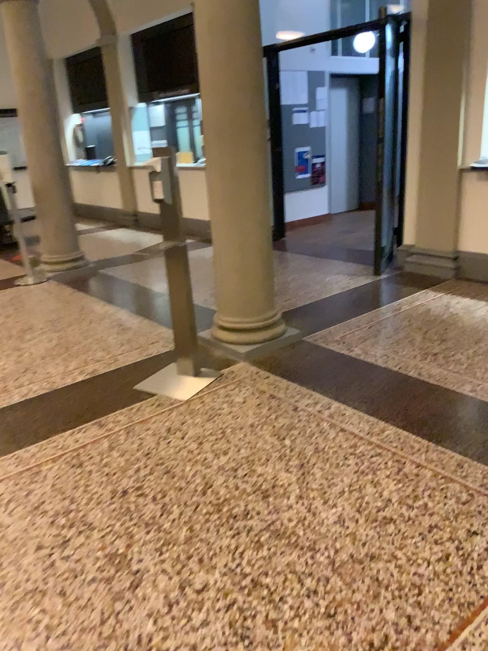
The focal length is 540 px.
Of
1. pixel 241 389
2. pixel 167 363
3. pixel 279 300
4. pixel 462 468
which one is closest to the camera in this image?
pixel 462 468

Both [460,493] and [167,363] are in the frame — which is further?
[167,363]

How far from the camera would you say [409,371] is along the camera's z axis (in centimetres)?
318

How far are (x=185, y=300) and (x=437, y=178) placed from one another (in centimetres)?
284

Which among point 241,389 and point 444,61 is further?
point 444,61

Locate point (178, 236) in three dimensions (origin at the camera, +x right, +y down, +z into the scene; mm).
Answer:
(-366, -461, 3047)

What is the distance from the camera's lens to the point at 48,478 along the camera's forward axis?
2.41m

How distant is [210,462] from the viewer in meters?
2.44

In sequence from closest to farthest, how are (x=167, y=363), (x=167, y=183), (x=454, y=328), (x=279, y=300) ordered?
(x=167, y=183)
(x=167, y=363)
(x=454, y=328)
(x=279, y=300)

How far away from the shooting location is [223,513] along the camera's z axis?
2.10 meters

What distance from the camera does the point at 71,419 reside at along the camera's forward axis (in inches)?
115

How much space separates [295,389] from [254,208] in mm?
1136

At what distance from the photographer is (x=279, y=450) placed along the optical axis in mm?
2508

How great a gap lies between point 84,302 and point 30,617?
3.56 m

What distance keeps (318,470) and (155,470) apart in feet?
2.36

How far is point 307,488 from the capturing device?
2227 mm

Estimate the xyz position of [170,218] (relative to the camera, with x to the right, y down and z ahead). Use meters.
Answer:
(-0.40, -0.55, 3.00)

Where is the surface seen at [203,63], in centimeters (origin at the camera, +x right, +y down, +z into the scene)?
(-23, -148, 315)

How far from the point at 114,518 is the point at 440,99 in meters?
4.30

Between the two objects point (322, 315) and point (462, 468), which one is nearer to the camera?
point (462, 468)

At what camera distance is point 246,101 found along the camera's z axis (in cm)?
317

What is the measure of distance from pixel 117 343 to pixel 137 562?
2215mm

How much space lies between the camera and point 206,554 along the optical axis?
1900 millimetres
